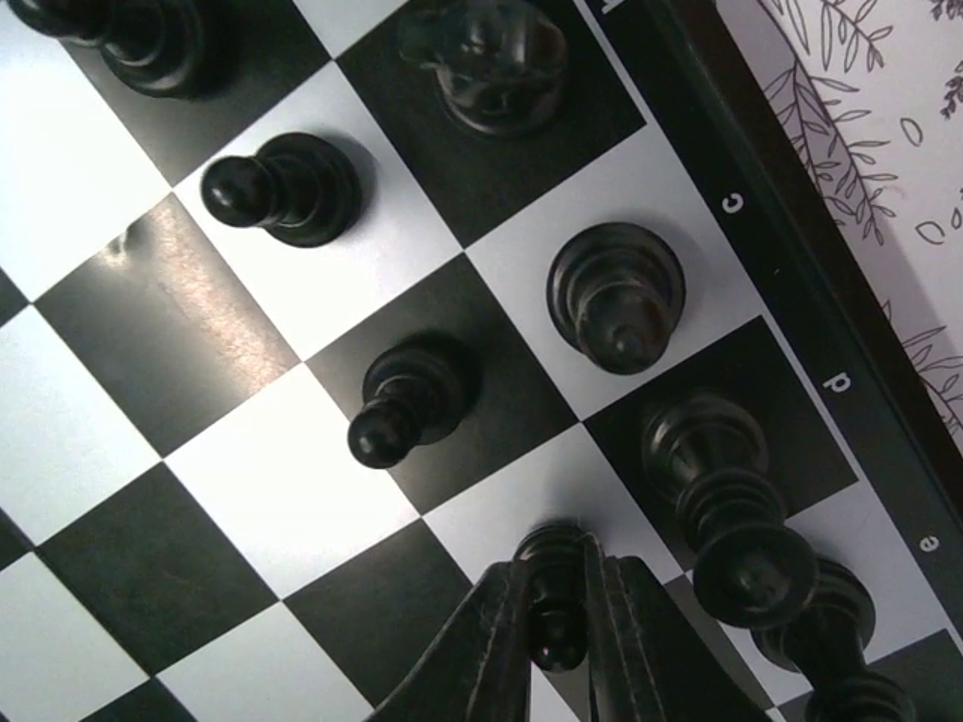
The alignment correction needed for the tiny glossy black pawn near (x=420, y=379) in the end effector's frame is 0.9 in left and 1.2 in up.
The left/right gap between the gripper fingers and the board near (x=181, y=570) measures 2.7 in left.
The gripper's remaining advance to be level with the board is 0.5 in.
Only counting the approach direction, the tiny glossy black pawn near (x=420, y=379) is forward of the fingertip plane by 0.5 in.
